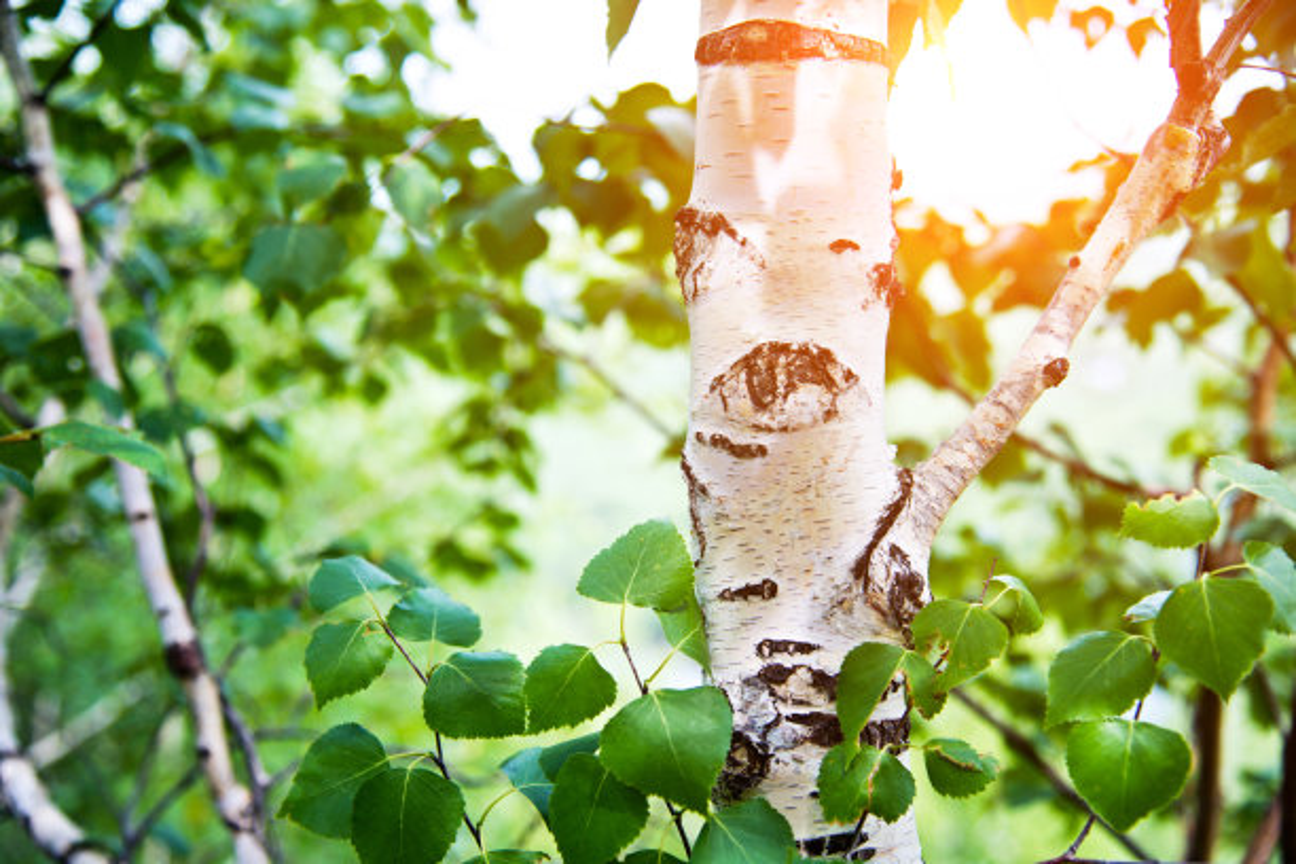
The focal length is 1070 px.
what is distance of the peeling bark strip seen at (784, 45) to the camera
(A) 26.2 inches
(B) 15.6 inches
(C) 73.7 inches
(D) 43.9 inches
=> B
What's the distance between the green leaf seen at (670, 744) and the peeling bark strip seen at (784, 45)?
(A) 14.1 inches
(B) 10.0 inches
=> B
How distant is the point at (780, 87) from the bark knot seen at (784, 386)?
(A) 8.9 inches
(B) 1.1 inches
(C) 4.4 inches
(D) 2.2 inches
=> C
Where along the depth axis is the green leaf seen at (670, 744), counting from the camera?
(A) 13.8 inches
(B) 21.0 inches
=> A
